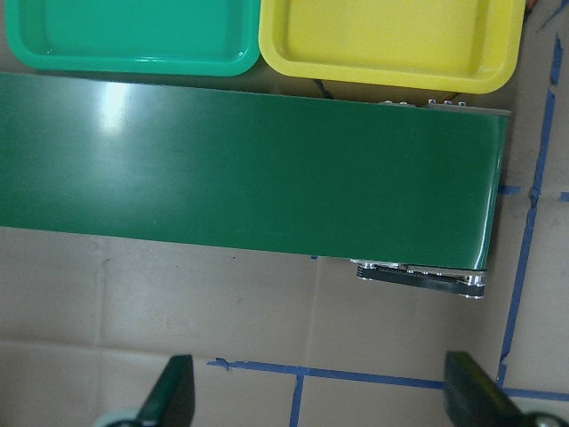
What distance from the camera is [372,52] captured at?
443 mm

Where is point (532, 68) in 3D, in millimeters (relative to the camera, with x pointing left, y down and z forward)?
(-264, -155, 446)

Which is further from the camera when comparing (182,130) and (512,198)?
(512,198)

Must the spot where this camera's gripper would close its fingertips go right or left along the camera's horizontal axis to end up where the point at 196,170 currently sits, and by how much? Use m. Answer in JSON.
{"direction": "left", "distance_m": 0.100}

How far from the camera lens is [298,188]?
1.291 feet

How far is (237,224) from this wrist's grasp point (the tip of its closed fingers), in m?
0.251

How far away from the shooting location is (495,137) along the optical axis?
385mm

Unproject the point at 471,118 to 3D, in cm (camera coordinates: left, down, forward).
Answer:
(-17.0, -8.6, 38.3)

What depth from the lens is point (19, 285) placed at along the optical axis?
48.2cm

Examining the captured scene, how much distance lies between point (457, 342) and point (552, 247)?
15.5 centimetres

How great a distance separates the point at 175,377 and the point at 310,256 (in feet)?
1.161

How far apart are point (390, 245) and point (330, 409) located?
0.237 meters

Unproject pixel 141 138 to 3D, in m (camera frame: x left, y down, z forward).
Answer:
(0.140, -0.068, 0.388)

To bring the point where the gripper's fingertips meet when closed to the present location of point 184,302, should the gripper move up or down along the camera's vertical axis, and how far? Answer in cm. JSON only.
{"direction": "down", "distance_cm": 4.8}

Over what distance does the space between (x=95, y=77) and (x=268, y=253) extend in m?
0.271

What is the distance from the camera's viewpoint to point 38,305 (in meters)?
0.485

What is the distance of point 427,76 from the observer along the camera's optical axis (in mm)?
421

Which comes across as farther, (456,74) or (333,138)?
(456,74)

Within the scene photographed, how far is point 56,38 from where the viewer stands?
443 mm

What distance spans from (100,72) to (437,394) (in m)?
0.536

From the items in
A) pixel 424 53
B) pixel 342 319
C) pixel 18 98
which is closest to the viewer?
pixel 18 98

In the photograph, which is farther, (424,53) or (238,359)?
(238,359)

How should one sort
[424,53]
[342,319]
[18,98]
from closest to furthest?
[18,98] → [424,53] → [342,319]

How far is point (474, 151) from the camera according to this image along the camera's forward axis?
38.7cm

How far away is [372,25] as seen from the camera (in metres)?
0.439

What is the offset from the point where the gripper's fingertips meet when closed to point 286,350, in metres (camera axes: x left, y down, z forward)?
(0.015, 0.106, 0.331)

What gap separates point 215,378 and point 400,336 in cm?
22.7
